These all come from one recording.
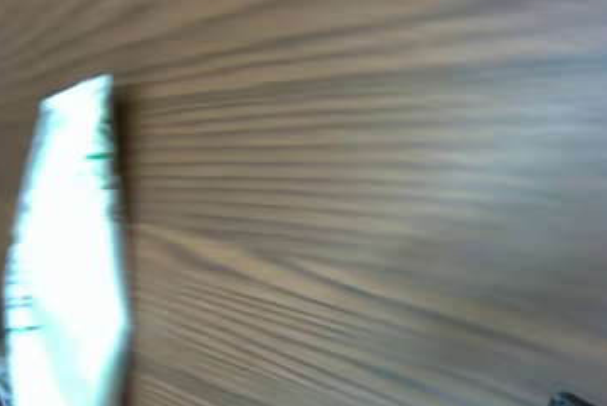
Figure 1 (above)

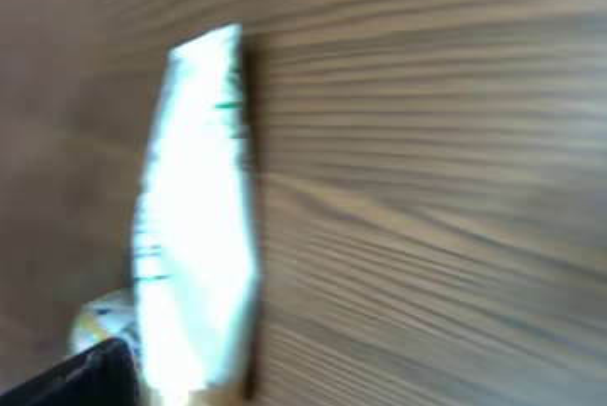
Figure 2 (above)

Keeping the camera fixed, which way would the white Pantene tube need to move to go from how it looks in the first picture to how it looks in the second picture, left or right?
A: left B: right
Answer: B: right
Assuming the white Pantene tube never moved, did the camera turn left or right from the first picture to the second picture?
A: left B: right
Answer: A: left
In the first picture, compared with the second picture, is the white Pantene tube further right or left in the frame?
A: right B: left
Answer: B: left
